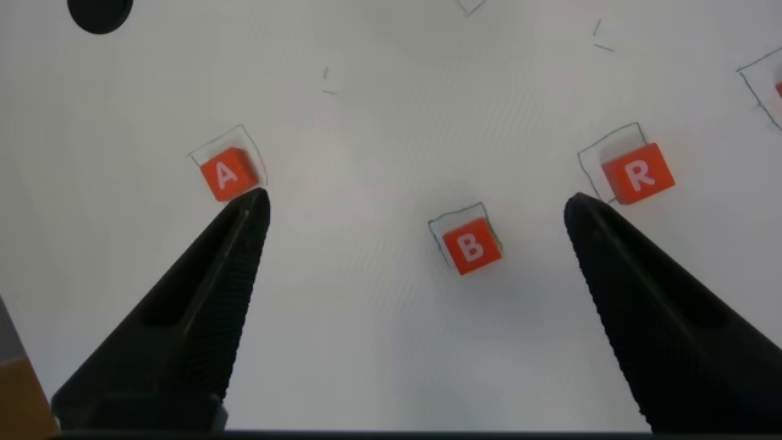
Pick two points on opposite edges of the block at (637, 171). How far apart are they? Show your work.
True span ≈ 2.9 cm
Edge pixels: (629, 153), (648, 196)
Span in the image = √((648 - 629)² + (196 - 153)²) = 47 px
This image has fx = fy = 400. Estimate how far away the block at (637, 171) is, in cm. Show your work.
Distance from the camera = focal length · true span / span in the image = 400 · 2.9 / 47 = 24.7 cm
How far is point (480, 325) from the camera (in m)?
0.275
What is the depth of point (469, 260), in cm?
26.1
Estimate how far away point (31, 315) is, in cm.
33.2
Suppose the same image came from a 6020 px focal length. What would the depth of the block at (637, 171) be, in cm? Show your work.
Distance from the camera = focal length · true span / span in the image = 6020 · 2.9 / 47 = 371.4 cm
